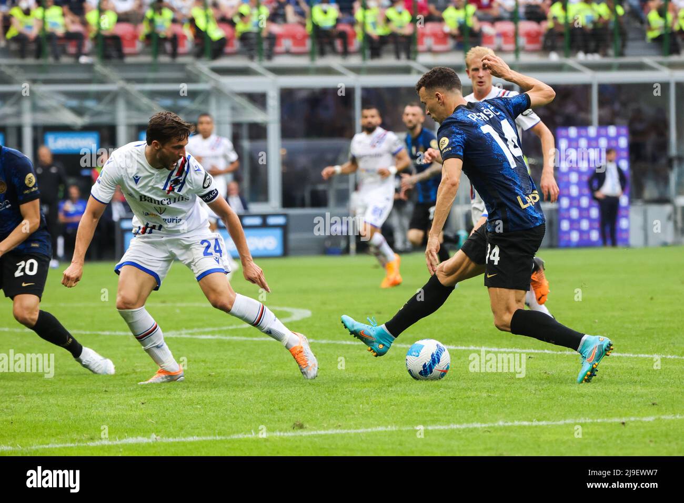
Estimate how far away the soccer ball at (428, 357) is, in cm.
682.4
